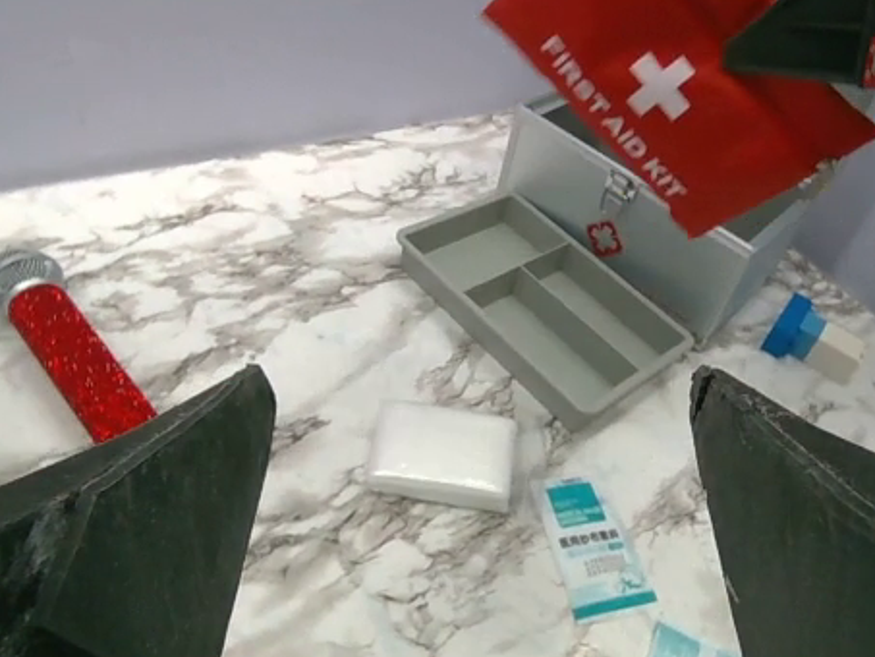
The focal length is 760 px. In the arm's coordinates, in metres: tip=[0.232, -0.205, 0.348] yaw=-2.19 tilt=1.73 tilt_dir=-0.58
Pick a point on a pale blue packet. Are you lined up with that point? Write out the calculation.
Pale blue packet: pixel (599, 563)
Where the gripper would land, going straight down: below the picture
Error right in the picture ≈ 0.145 m
Error up in the picture ≈ 0.161 m
Picture right, in the arm's axes = (cos(yaw), sin(yaw)) = (cos(-2.19), sin(-2.19)) = (-0.580, -0.814)
Picture up, in the arm's axes = (-sin(yaw), cos(yaw)) = (0.814, -0.580)
Move = error right × picture right + error up × picture up = 0.145 × (-0.580, -0.814) + 0.161 × (0.814, -0.580) = (0.047, -0.211) m
Target = tip + move = (0.232, -0.205) + (0.047, -0.211) = (0.279, -0.416) m
Length of the move = √(0.047² + (-0.211)²) = 0.216 m
Lined up (within 0.02 m)? 0.216 ≥ 0.02, so no
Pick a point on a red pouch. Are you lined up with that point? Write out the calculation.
Red pouch: pixel (624, 12)
Where the gripper would land, going straight down: below the picture
Error right in the picture ≈ 0.072 m
Error up in the picture ≈ 0.286 m
Picture right, in the arm's axes = (cos(yaw), sin(yaw)) = (cos(-2.19), sin(-2.19)) = (-0.580, -0.814)
Picture up, in the arm's axes = (-sin(yaw), cos(yaw)) = (0.814, -0.580)
Move = error right × picture right + error up × picture up = 0.072 × (-0.580, -0.814) + 0.286 × (0.814, -0.580) = (0.191, -0.224) m
Target = tip + move = (0.232, -0.205) + (0.191, -0.224) = (0.423, -0.429) m
Length of the move = √(0.191² + (-0.224)²) = 0.294 m
Lined up (within 0.02 m)? 0.294 ≥ 0.02, so no
